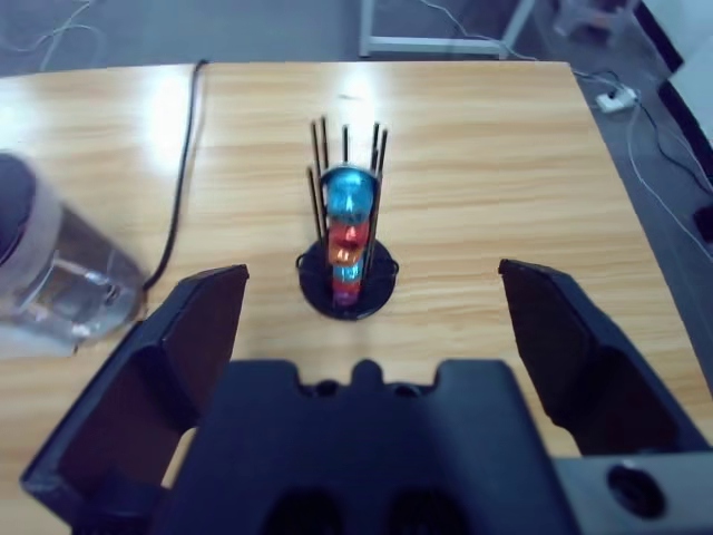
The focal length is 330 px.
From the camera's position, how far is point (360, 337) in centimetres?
35.9

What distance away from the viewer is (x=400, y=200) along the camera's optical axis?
427mm

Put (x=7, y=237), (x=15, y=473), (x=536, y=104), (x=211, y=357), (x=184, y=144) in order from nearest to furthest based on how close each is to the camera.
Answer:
1. (x=211, y=357)
2. (x=7, y=237)
3. (x=15, y=473)
4. (x=184, y=144)
5. (x=536, y=104)

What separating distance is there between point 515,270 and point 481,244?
321 millimetres

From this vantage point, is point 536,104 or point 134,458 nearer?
point 134,458

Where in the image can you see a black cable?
(179, 190)

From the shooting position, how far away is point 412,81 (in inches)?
19.93

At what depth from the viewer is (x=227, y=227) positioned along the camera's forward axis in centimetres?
39.5

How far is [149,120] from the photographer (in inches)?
17.50

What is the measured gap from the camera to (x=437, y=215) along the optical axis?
0.421 m

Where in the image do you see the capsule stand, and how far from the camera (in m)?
(347, 252), 0.236 m

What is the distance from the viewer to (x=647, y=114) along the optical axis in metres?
1.619

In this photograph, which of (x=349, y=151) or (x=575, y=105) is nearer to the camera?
(x=349, y=151)

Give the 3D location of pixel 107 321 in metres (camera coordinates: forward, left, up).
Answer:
(0.309, 0.243, -0.036)

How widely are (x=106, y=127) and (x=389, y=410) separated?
22.40 inches

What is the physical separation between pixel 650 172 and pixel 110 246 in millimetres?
1992

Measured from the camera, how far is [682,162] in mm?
1521

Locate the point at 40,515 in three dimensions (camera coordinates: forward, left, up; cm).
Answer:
(28.0, 29.3, -20.9)

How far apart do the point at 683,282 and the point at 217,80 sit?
5.626ft
